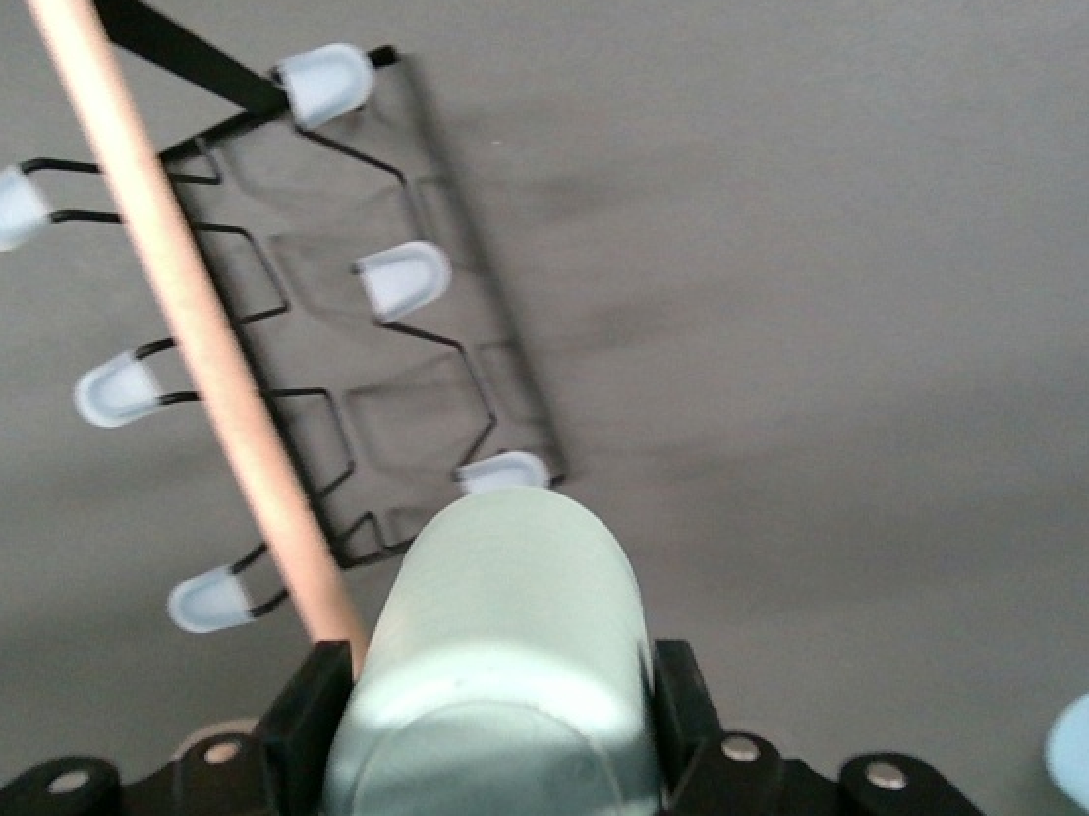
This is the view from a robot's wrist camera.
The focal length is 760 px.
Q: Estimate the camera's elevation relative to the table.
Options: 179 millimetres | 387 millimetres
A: 387 millimetres
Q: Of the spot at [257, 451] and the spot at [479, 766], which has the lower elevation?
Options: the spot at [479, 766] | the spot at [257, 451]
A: the spot at [257, 451]
